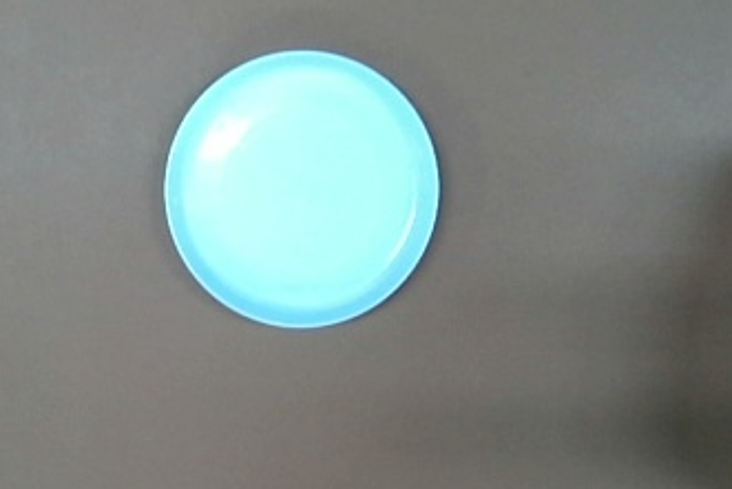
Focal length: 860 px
Measured across, the blue plate located at (x=301, y=162) comes to 7.3 inches.
From where the picture was taken, the blue plate located at (x=301, y=162) is about 23.2 inches away.
